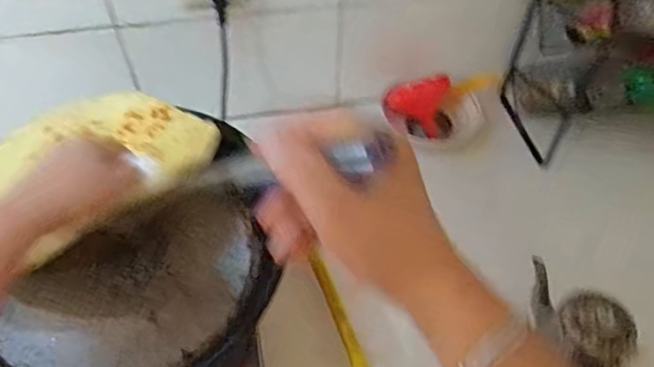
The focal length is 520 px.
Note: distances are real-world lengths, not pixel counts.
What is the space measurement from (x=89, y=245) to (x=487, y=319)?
48.1cm

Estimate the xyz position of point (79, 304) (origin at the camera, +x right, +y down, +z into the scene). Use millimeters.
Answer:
(-258, 127, 538)

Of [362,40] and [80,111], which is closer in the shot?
[80,111]

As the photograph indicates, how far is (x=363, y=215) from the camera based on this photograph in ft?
0.783

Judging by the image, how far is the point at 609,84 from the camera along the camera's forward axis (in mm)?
759

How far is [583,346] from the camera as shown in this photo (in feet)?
1.789

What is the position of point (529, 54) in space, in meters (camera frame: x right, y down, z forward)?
(0.332, -0.212, 0.845)

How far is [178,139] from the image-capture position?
25.51 inches

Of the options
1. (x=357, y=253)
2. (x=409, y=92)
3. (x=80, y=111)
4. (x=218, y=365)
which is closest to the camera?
(x=357, y=253)

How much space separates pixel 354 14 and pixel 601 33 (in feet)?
1.197

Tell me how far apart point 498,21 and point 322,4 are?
301mm

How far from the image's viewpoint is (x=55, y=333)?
0.517 meters

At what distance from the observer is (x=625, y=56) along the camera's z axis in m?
0.731

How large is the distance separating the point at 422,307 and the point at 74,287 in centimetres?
44.1

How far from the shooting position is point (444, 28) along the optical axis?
0.865 meters

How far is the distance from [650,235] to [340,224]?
918 mm

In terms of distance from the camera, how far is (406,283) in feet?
0.799

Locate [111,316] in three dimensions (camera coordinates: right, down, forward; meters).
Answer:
(-0.224, 0.138, 0.536)

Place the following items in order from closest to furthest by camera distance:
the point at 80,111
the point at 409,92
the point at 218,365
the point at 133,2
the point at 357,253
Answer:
the point at 357,253 → the point at 218,365 → the point at 80,111 → the point at 133,2 → the point at 409,92

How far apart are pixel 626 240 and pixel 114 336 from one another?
3.004ft

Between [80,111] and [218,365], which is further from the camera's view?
[80,111]

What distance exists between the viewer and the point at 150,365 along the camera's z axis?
19.62 inches

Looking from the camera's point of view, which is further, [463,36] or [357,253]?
[463,36]
